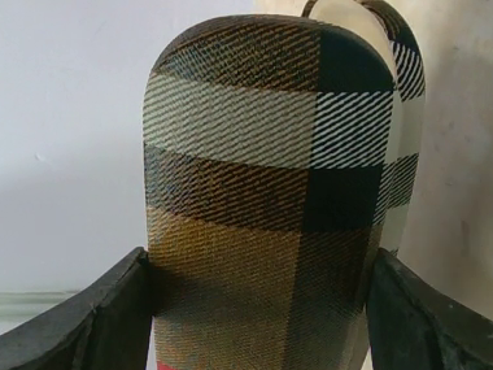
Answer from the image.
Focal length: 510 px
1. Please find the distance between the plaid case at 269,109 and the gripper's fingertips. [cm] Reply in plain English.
The straight-line distance between the gripper tips and the plaid case at 269,109 is 5.7 cm.
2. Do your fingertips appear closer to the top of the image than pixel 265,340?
Yes.
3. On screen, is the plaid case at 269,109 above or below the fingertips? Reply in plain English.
In the picture, the plaid case at 269,109 is above the fingertips.
